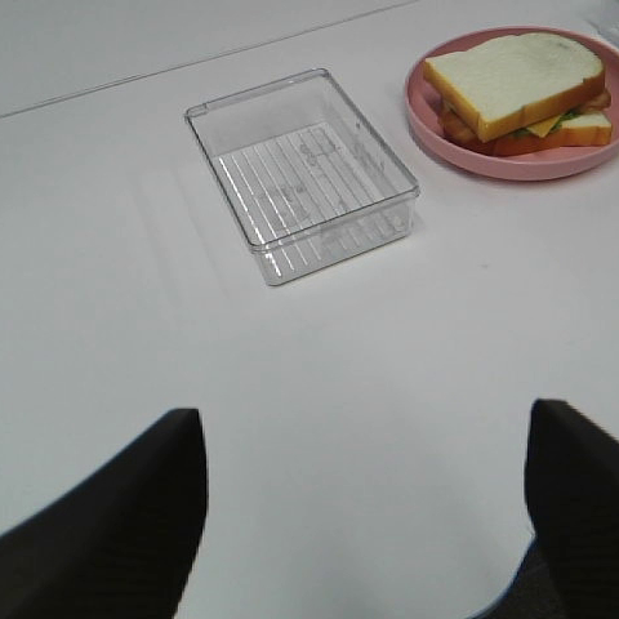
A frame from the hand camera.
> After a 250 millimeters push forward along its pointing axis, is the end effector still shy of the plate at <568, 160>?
Yes
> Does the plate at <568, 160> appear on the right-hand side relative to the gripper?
Yes
